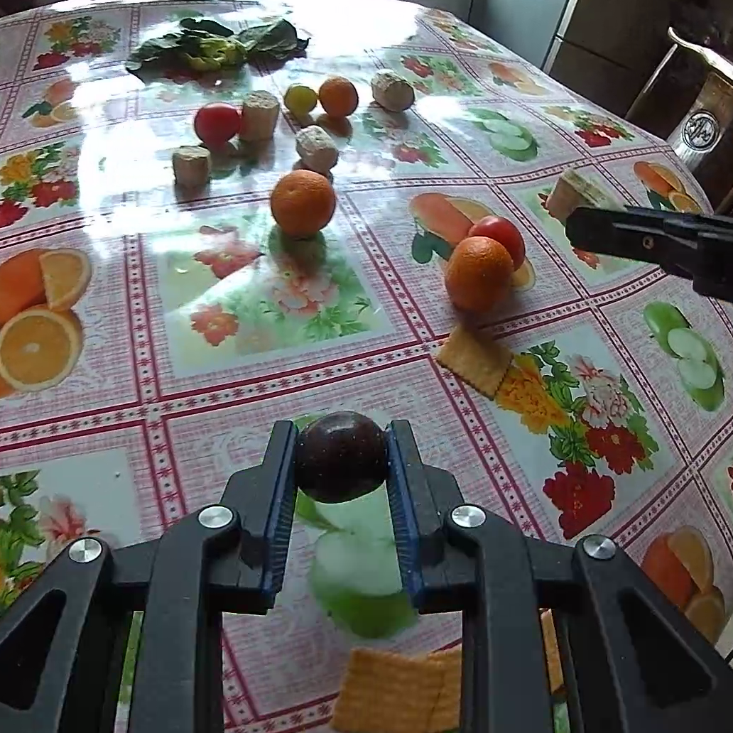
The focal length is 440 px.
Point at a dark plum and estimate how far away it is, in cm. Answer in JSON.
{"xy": [340, 455], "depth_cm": 10.7}
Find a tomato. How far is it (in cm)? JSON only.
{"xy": [216, 124], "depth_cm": 26.0}
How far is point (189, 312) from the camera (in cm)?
18.8
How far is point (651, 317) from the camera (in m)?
0.25
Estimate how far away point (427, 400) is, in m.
0.18
